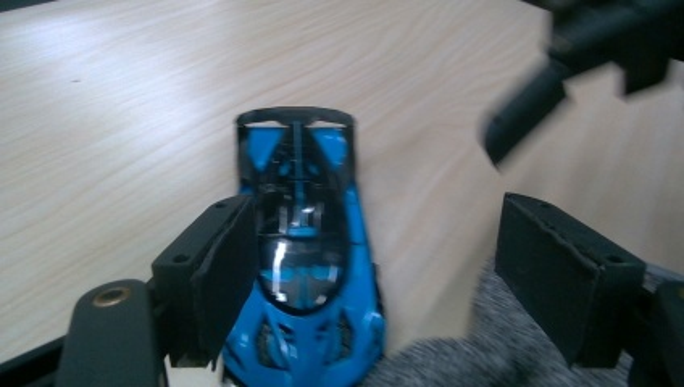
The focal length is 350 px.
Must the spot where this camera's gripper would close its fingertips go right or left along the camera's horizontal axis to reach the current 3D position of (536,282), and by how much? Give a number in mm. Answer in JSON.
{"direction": "right", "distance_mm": 34}

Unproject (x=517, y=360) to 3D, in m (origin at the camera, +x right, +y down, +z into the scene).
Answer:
(0.072, 0.068, 0.143)

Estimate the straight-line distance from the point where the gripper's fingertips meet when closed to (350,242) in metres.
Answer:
0.049

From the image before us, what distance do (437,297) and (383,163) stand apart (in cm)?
9.4

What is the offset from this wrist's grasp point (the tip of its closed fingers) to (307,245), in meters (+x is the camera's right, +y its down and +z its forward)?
(-0.024, 0.015, 0.036)

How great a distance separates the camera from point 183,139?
0.225 metres

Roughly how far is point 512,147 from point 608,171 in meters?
0.165

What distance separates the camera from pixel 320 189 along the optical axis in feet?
0.547

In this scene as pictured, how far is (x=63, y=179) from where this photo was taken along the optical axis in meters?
0.194

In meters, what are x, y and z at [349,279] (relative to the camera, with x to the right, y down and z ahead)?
(0.003, 0.037, 0.150)

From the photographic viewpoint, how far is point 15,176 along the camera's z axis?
0.630 ft

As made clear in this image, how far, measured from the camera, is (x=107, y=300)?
2.45 inches

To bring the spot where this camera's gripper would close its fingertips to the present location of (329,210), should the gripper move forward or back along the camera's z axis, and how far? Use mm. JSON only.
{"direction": "forward", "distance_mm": 48}

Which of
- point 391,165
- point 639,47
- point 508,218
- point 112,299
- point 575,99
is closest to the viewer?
point 112,299

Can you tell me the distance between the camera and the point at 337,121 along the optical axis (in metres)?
0.202

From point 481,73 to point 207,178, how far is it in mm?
261

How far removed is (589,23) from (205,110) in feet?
0.727

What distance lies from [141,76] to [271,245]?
0.199 meters

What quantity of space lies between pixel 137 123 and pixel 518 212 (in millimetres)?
234

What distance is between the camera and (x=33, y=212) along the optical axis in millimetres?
180

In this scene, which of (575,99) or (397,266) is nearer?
(397,266)

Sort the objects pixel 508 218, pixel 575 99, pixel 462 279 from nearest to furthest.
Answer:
pixel 508 218, pixel 462 279, pixel 575 99

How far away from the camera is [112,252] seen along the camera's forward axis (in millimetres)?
171

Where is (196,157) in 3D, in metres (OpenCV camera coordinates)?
(-0.091, -0.023, 0.216)

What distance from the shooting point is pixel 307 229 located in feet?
0.494

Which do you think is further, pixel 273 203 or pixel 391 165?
pixel 391 165
